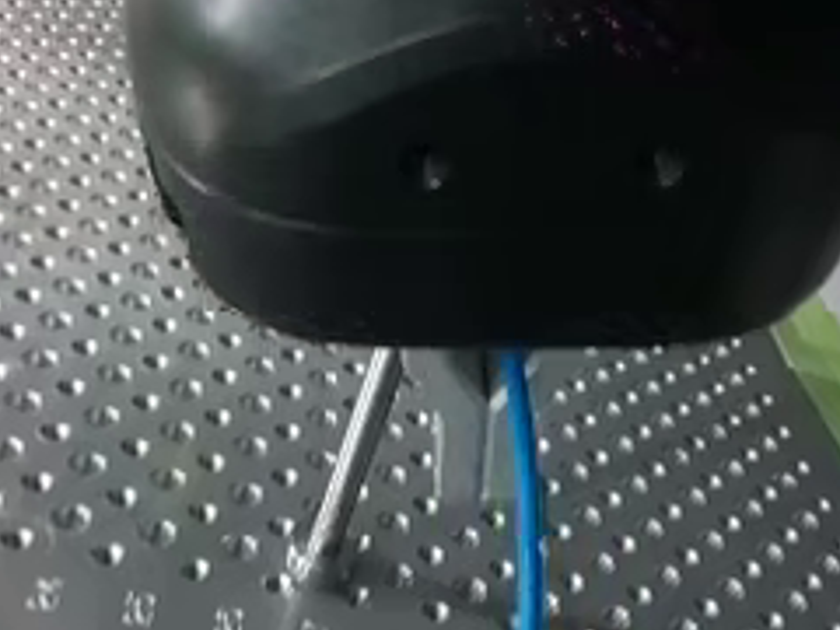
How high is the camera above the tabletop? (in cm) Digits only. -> 17.9
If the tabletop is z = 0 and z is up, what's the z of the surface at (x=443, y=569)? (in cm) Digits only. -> 0.0
